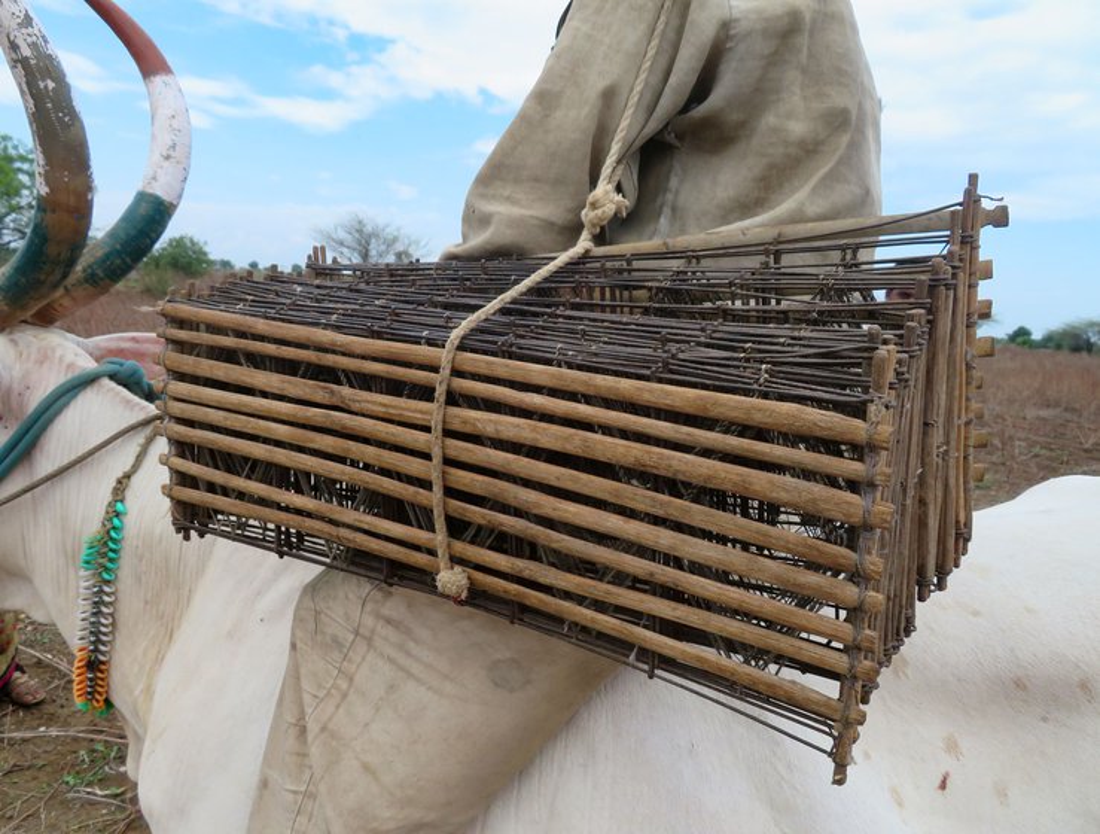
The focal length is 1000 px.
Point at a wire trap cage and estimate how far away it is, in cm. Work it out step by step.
Position in the image: (621, 446)
Endpoints: (168, 410), (978, 469)
Size in the image = sqrt((978 - 168)^2 + (469 - 410)^2) = 812 px
Actual size: about 72.8 cm
Distance from the camera = focal length * actual size / size in the image = 1000 * 72.8 / 812 = 89.7 cm
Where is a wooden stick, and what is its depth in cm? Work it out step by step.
Position in the image: (560, 380)
Endpoints: (161, 309), (887, 440)
Size in the image = sqrt((887 - 161)^2 + (440 - 309)^2) = 738 px
Actual size: about 61.0 cm
Distance from the camera = focal length * actual size / size in the image = 1000 * 61.0 / 738 = 82.7 cm
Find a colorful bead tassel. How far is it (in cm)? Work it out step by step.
Position in the image: (97, 611)
Endpoints: (87, 711), (112, 501)
Size in the image = sqrt((112 - 87)^2 + (711 - 501)^2) = 211 px
Actual size: about 29.8 cm
Distance from the camera = focal length * actual size / size in the image = 1000 * 29.8 / 211 = 141.2 cm
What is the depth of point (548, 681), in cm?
98.0
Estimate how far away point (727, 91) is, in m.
1.245
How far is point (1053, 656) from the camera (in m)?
1.301
